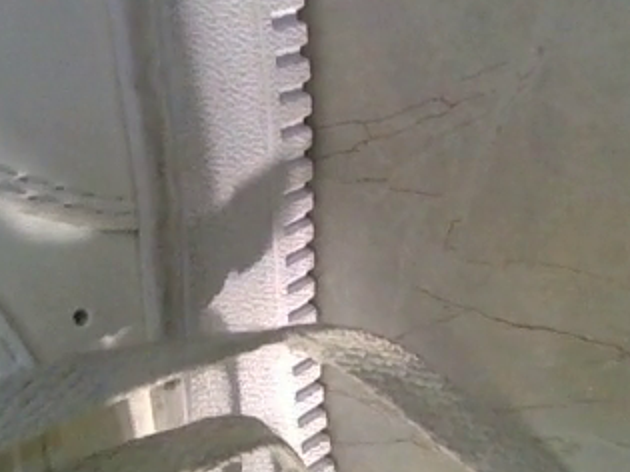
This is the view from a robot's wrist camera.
Prompt: Need depth of the sole at (217, 59) from the camera. [cm]
Don't guess: give "NOT_FOUND" if it isn't shown.
Response: 9.7

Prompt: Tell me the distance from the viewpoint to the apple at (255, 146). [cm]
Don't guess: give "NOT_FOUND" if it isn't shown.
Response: NOT_FOUND

